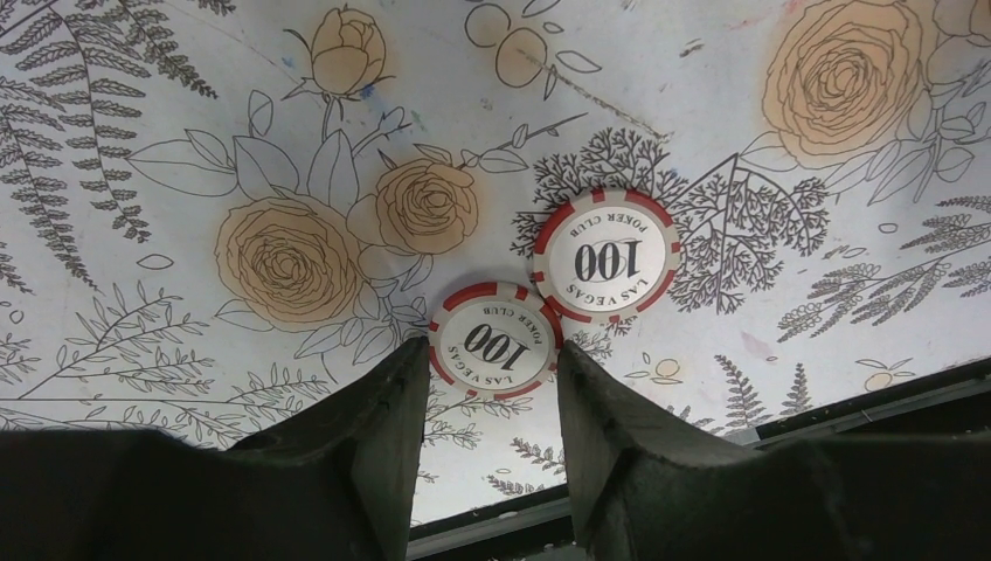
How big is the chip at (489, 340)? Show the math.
Actual size ≈ 3.8 cm
Endpoints: (430, 340), (562, 340)
Size in pixels = 562 - 430 = 132 px
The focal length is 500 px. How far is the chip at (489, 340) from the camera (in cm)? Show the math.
Depth = focal length · actual size / size in pixels = 500 · 3.8 / 132 = 14.4 cm
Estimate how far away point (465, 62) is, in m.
0.114
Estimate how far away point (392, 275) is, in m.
0.139
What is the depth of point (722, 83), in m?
0.118
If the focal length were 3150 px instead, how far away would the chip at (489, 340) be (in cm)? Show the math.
Depth = focal length · actual size / size in pixels = 3150 · 3.8 / 132 = 90.7 cm
